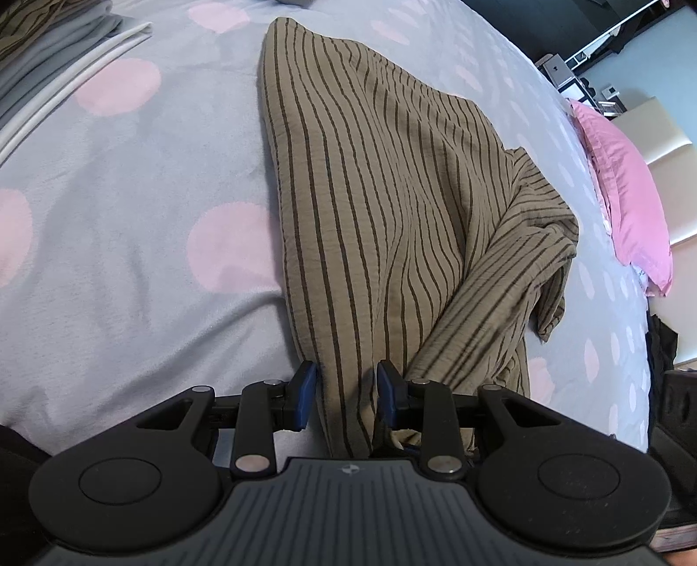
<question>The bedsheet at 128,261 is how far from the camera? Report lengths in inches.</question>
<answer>approximately 5.7 in</answer>
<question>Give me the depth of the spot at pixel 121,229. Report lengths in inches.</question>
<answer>approximately 5.7 in</answer>
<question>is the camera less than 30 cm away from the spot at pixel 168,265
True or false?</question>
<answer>true</answer>
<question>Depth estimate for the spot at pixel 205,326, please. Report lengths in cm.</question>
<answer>approximately 15.6 cm</answer>
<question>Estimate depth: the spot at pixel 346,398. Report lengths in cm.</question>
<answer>approximately 15.3 cm</answer>
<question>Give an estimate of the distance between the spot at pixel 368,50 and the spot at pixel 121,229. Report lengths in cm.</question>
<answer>approximately 29.3 cm</answer>
